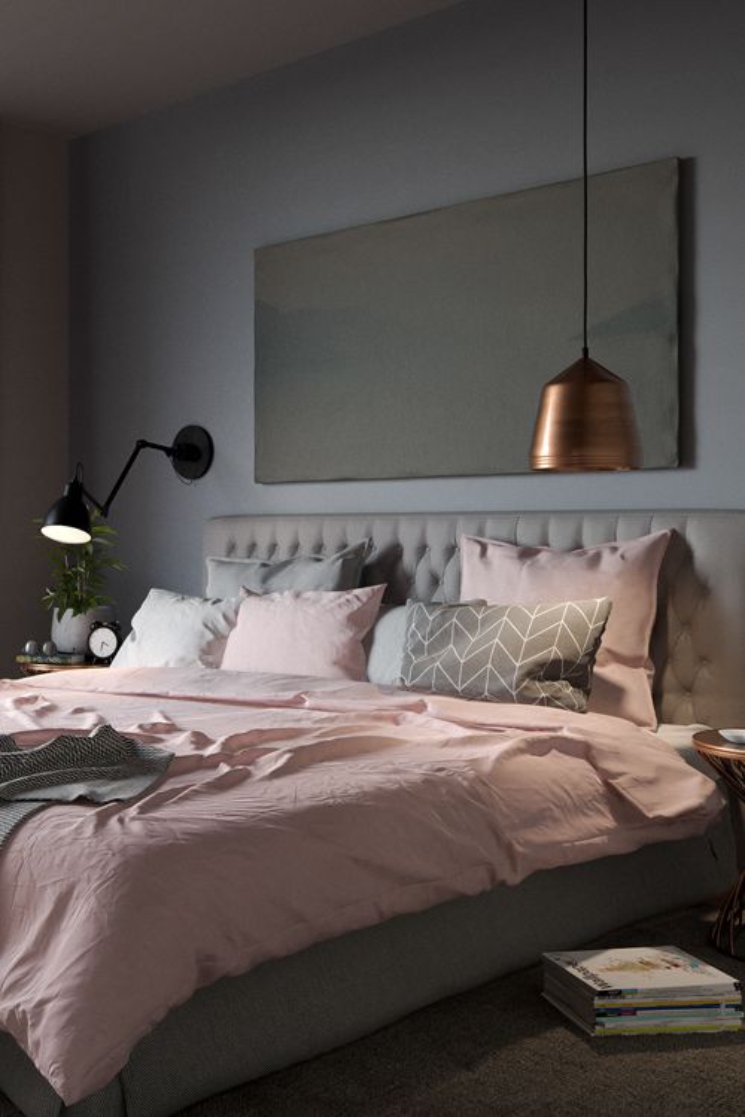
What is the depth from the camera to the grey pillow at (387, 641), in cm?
417.2
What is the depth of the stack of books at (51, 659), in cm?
533.6
